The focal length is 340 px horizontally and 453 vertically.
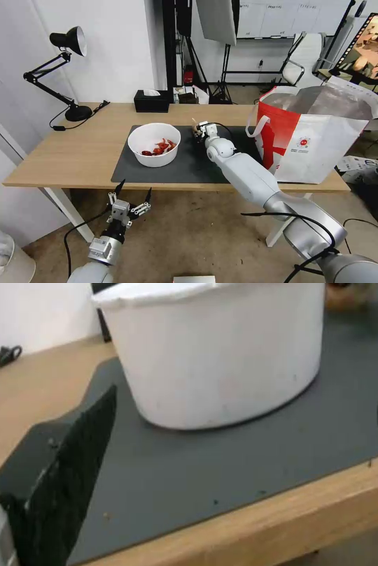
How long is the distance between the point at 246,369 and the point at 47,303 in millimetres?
655

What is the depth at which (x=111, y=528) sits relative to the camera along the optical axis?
22.8cm

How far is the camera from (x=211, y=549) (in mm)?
200

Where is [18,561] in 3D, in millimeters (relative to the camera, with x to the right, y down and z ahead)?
(-39, 24, 82)

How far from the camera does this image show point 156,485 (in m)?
0.251

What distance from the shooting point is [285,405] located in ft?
0.949

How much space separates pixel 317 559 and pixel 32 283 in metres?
1.083

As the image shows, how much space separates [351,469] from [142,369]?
0.167 meters

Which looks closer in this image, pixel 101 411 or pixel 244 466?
pixel 101 411

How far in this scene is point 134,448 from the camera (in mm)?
303

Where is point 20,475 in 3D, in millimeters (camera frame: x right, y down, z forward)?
(-42, 9, 89)

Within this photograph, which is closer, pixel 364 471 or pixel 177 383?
pixel 364 471

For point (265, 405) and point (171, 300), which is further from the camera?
point (265, 405)

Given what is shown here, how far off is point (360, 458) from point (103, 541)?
16.9 centimetres

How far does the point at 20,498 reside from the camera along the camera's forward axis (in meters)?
0.082

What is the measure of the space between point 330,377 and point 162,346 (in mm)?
161

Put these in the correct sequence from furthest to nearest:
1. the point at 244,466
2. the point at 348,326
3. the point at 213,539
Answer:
1. the point at 348,326
2. the point at 244,466
3. the point at 213,539

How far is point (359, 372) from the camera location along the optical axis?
0.301m

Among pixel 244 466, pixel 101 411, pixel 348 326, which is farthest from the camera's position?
pixel 348 326

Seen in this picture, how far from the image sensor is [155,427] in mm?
323

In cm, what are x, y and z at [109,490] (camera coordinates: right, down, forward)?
(-5.9, 3.7, 26.3)

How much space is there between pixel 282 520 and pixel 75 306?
707 mm

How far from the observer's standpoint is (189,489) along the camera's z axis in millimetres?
237
